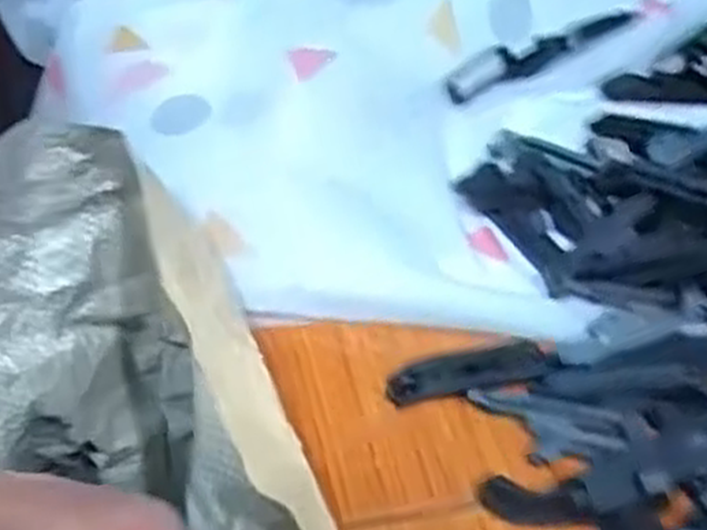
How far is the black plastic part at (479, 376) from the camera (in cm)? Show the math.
Endpoints: (385, 387), (551, 356)
True size ≈ 7.4 cm
Apparent size = √((551 - 385)² + (387 - 356)²) = 169 px
Focal length ≈ 1000 px
Distance = focal length · true size / apparent size = 1000 · 7.4 / 169 = 43.8 cm
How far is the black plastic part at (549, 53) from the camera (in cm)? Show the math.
Endpoints: (444, 88), (635, 11)
True size ≈ 11.7 cm
Apparent size = √((635 - 444)² + (88 - 11)²) = 206 px
Distance = focal length · true size / apparent size = 1000 · 11.7 / 206 = 56.8 cm
